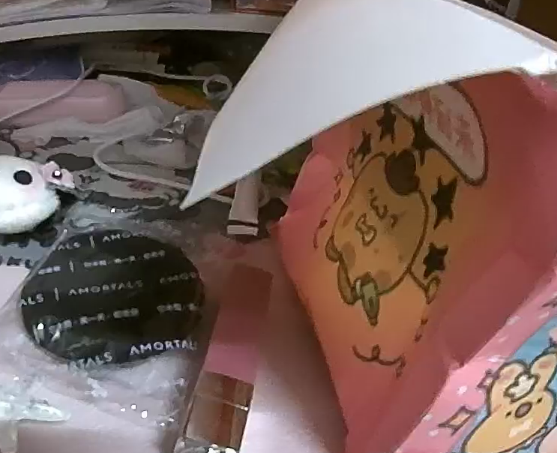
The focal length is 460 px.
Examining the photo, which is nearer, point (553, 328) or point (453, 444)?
point (553, 328)

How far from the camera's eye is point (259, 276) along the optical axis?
18.1 centimetres

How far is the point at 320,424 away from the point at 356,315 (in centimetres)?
4.0

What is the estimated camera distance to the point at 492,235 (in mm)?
105

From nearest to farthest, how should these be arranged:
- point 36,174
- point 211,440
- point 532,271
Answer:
point 532,271 → point 211,440 → point 36,174

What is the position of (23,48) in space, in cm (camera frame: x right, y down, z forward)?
(-20.4, -16.6, 33.3)

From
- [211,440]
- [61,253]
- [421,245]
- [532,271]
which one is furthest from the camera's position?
[61,253]

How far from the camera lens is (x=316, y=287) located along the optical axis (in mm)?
184

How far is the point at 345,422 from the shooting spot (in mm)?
153

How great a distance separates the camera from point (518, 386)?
0.109 m

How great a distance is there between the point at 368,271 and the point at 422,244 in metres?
0.027

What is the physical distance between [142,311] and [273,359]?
0.174ft

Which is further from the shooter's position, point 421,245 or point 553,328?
point 421,245

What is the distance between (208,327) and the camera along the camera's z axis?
17.1cm

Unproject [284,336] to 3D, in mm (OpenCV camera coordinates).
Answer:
(3, 43, 180)

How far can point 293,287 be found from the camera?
0.207 m

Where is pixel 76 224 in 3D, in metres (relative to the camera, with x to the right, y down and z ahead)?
(-0.095, -0.003, 0.203)

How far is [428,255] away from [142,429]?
0.336ft

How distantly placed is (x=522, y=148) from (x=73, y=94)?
28.1cm

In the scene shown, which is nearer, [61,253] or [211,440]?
[211,440]

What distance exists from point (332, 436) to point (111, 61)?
13.91 inches

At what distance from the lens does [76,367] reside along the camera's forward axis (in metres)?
0.137

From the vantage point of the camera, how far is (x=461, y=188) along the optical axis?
0.397ft
